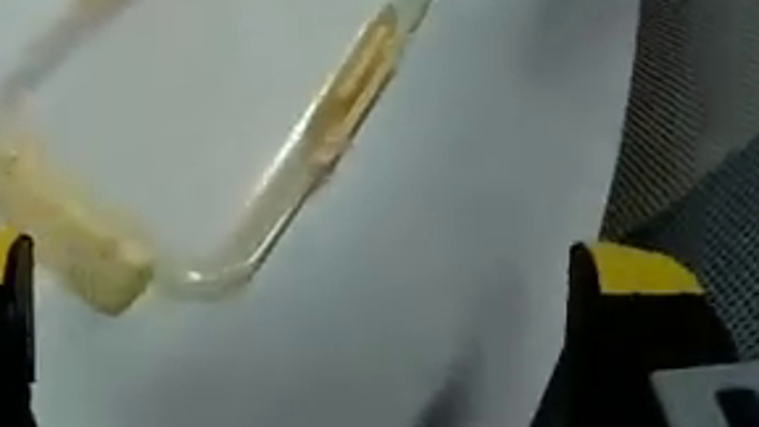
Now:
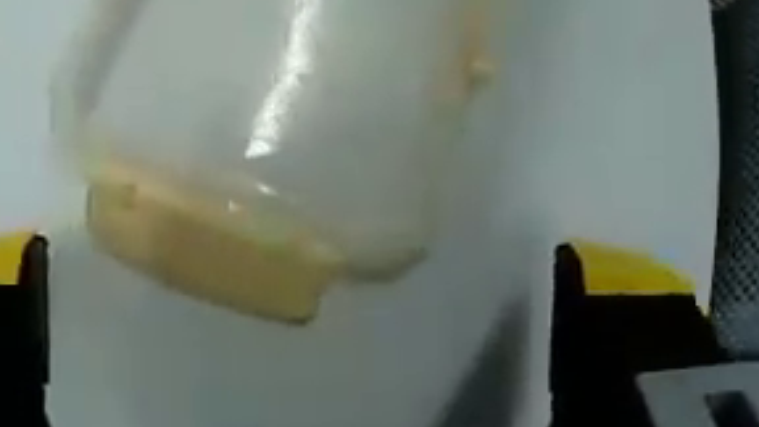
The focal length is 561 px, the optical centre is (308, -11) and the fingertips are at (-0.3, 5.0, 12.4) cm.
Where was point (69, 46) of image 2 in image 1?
[17, 55]
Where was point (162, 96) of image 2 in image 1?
[67, 111]
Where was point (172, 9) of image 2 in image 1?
[102, 49]
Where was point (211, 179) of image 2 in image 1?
[81, 179]
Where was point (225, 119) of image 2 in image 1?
[108, 139]
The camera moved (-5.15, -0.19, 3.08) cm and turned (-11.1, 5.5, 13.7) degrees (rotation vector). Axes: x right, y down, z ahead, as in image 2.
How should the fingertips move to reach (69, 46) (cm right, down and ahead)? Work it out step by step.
Same point in image 1: (17, 55)
Lens distortion: too large to triangulate
Estimated depth: about 15.5 cm
Right of the camera: about -7.1 cm
Down from the camera: about 1.7 cm
Offset = (right, down, depth) - fingertips = (-7.1, 1.7, 15.5) - (-0.3, 5.0, 12.4) = (-6.8, -3.3, 3.1) cm
Is that point where the fingertips would close? no
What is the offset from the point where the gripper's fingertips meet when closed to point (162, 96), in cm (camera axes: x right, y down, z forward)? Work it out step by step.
Same point in image 1: (67, 111)
Lens distortion: too large to triangulate
Estimated depth: about 15.0 cm
Right of the camera: about -4.1 cm
Down from the camera: about 3.0 cm
Offset = (right, down, depth) - fingertips = (-4.1, 3.0, 15.0) - (-0.3, 5.0, 12.4) = (-3.8, -2.0, 2.6) cm
Is that point where the fingertips would close? no
